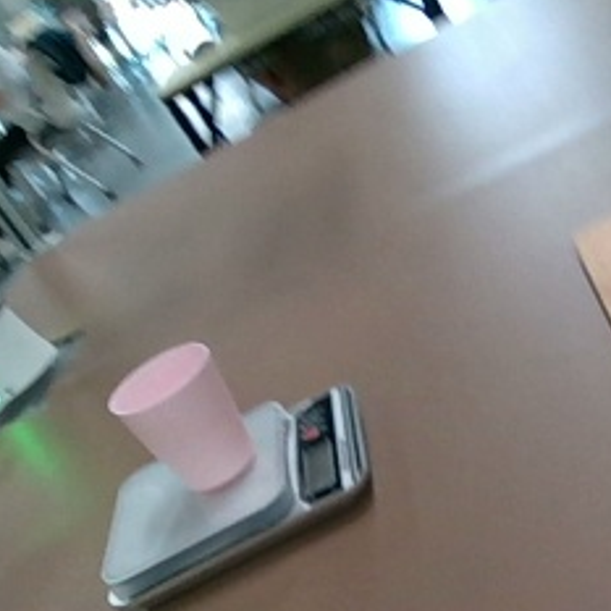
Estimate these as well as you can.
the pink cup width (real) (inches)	2.6
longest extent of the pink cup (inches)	3.9
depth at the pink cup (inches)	26.1
